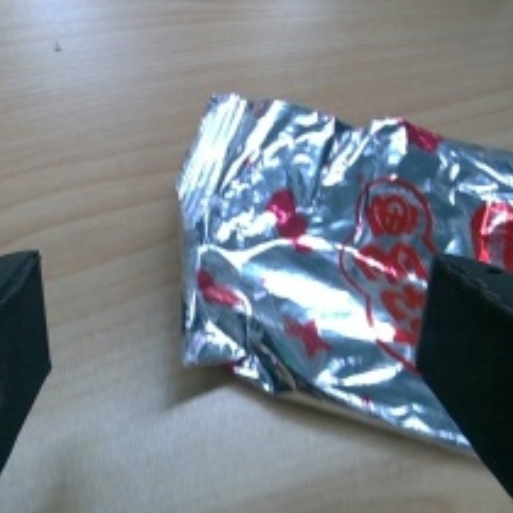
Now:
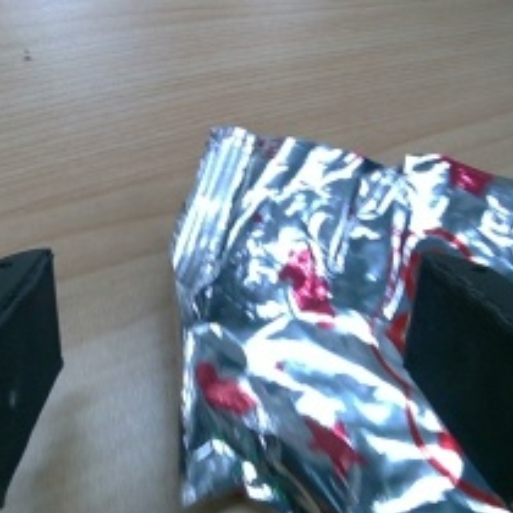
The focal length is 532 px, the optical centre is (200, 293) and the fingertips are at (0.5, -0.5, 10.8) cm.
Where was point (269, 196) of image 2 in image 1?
[258, 148]
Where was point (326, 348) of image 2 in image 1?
[302, 267]
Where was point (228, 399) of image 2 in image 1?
[221, 297]
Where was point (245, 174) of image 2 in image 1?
[238, 130]
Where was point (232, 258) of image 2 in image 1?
[226, 194]
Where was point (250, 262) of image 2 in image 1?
[241, 198]
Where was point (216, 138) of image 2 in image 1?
[215, 102]
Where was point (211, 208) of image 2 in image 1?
[210, 156]
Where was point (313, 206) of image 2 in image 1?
[294, 158]
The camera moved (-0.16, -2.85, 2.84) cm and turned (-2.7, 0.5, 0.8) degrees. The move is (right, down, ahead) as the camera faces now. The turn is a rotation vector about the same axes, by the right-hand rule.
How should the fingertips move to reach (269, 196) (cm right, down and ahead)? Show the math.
Match in image 1: (258, 148)
Lens distortion: small
Corrected for the turn = (258, 148) rotated by (2.7, -0.5, -0.8) degrees = (252, 120)
Shift in y = 120 - 196 = -76 px
Pixels from centre = 120 - 293 = -173 px
Depth = (focal length · move down - pixels from centre · move ahead) / shift = (532 · (-2.85) - (-173) · 2.84) / (-76) = (-1516.2 - (-491.32)) / (-76) = -1024.88 / (-76) = 13.5 cm
Right of the camera = (x - centre x) · depth / focal length = (269 - 200) · 13.5 / 532 = 1.8 cm
Down from the camera = (y - centre y) · depth / focal length = (196 - 293) · 13.5 / 532 = -2.5 cm
From the fingertips = (right, down, depth) - fingertips = (1.8, -2.5, 13.5) - (0.5, -0.5, 10.8) = (1.3, -2.0, 2.7) cm
If I closed now, would that point be between the fingertips? no
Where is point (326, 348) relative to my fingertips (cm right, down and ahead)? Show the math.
Match in image 1: (302, 267)
Lens distortion: small
Corrected for the turn = (302, 267) rotated by (2.7, -0.5, -0.8) degrees = (297, 240)
Shift in y = 240 - 348 = -108 px
Pixels from centre = 240 - 293 = -53 px
Depth = (focal length · move down - pixels from centre · move ahead) / shift = (532 · (-2.85) - (-53) · 2.84) / (-108) = (-1516.2 - (-150.52)) / (-108) = -1365.68 / (-108) = 12.6 cm
Right of the camera = (x - centre x) · depth / focal length = (326 - 200) · 12.6 / 532 = 3.0 cm
Down from the camera = (y - centre y) · depth / focal length = (348 - 293) · 12.6 / 532 = 1.3 cm
From the fingertips = (right, down, depth) - fingertips = (3.0, 1.3, 12.6) - (0.5, -0.5, 10.8) = (2.5, 1.8, 1.8) cm
If I closed now, would that point be between the fingertips? no
